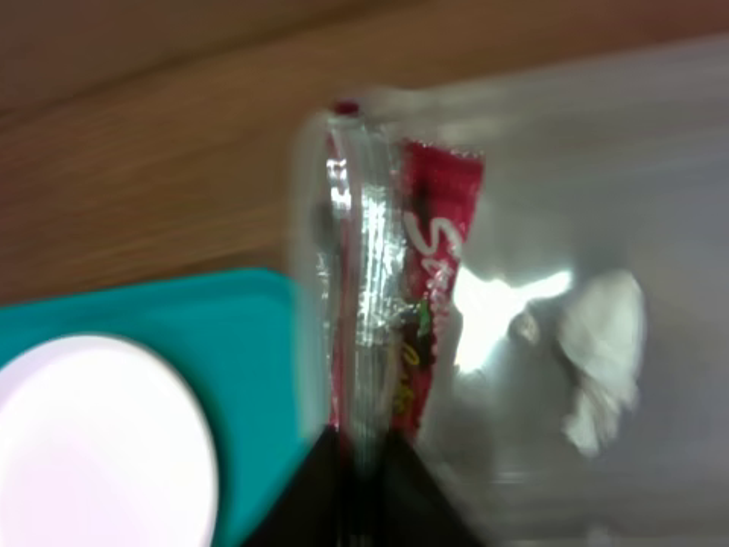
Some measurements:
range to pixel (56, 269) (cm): 34.8
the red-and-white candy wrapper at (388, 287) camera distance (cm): 8.3
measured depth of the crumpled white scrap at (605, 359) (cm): 23.7
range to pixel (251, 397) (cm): 30.0
